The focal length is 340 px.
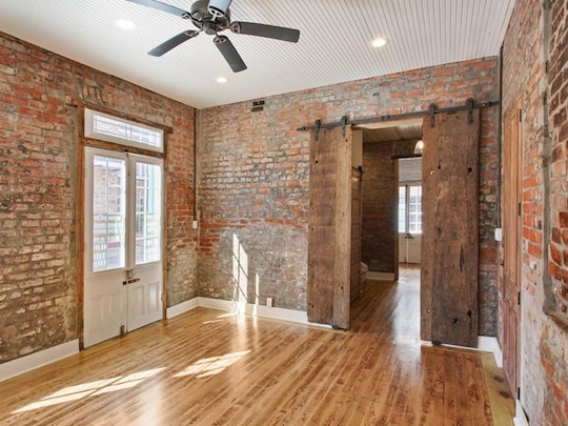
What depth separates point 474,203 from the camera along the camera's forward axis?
150 inches

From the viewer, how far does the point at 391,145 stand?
26.1 feet

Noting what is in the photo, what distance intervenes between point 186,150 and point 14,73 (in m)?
2.46

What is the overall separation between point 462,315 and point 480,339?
0.32 m

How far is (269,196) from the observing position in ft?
16.4

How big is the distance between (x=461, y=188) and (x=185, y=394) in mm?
3515

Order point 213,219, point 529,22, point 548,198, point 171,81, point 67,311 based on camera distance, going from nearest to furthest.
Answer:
point 548,198
point 529,22
point 67,311
point 171,81
point 213,219

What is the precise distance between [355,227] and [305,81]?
235 cm

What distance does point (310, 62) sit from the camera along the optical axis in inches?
153

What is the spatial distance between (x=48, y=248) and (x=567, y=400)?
13.8ft

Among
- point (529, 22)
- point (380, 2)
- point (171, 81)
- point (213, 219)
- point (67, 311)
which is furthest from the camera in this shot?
point (213, 219)

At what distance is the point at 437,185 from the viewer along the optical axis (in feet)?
13.0

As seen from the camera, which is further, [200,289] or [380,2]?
[200,289]

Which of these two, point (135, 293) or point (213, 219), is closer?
point (135, 293)

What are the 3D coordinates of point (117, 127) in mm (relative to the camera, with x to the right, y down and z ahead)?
(-2121, -1082, 4182)

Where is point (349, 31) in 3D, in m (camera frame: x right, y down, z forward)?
(0.61, -1.72, 3.21)

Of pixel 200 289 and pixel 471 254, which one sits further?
pixel 200 289

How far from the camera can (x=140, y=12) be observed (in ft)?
9.27

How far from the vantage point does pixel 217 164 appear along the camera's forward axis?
5.44m

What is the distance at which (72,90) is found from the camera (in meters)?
3.67

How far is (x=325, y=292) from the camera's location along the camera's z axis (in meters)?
4.57

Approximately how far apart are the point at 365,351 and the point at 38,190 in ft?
12.8

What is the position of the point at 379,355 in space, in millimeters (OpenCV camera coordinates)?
(1036, 1554, 3716)
